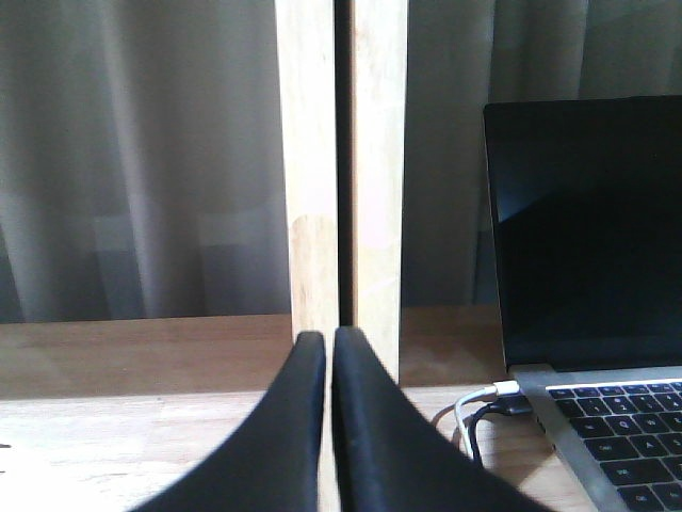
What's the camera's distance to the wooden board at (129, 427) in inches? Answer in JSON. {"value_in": 15.1}
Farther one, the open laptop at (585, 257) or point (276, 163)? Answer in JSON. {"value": "point (276, 163)"}
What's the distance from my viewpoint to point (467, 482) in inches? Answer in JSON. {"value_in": 2.5}
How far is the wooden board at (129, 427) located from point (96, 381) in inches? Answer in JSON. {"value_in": 2.9}
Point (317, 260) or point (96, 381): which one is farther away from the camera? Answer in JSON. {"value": "point (96, 381)"}
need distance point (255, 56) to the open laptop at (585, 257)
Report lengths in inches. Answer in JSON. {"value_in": 14.3}
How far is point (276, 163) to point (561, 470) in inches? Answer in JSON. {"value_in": 15.1}
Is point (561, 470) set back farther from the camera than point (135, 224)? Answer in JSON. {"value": false}
